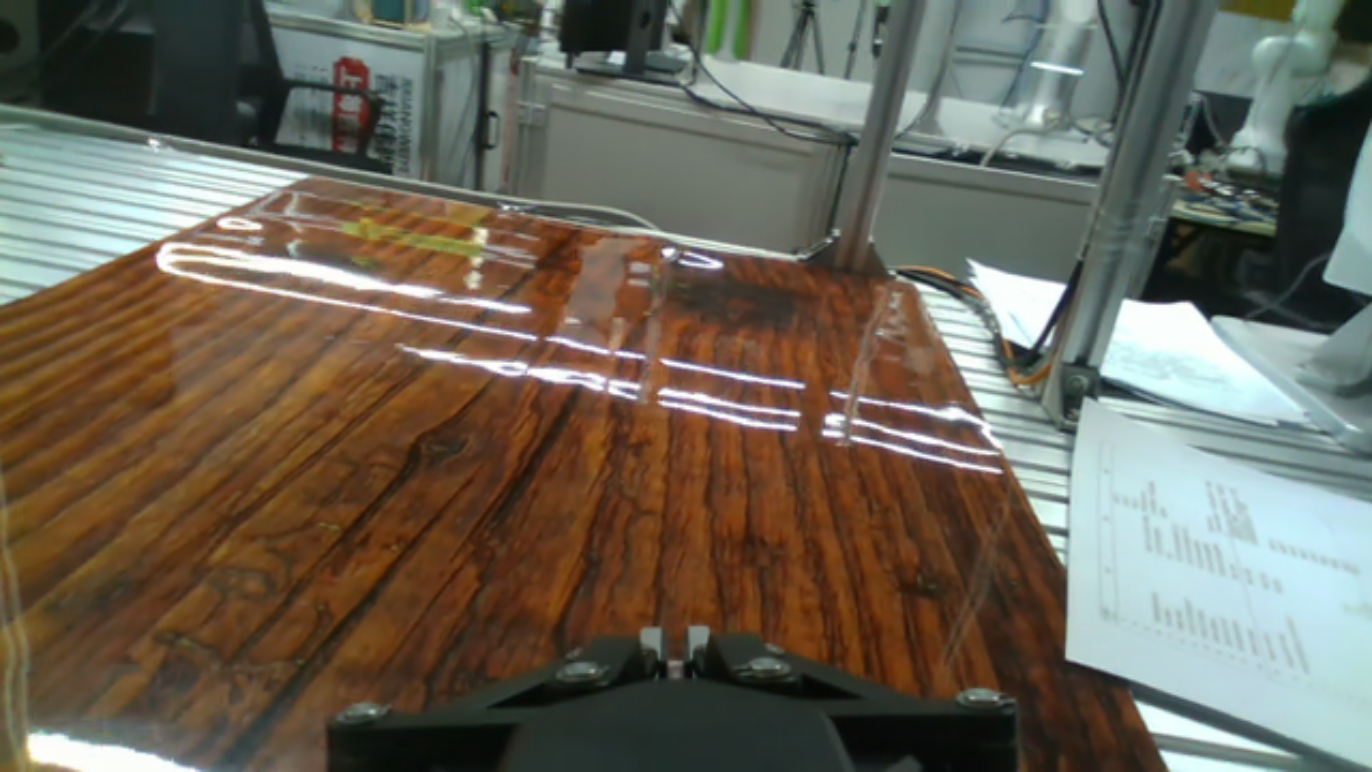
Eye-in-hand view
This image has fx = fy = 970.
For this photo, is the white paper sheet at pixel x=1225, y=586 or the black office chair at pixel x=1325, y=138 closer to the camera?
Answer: The white paper sheet
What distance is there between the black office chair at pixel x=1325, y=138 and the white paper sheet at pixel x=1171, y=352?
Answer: 177.3 centimeters
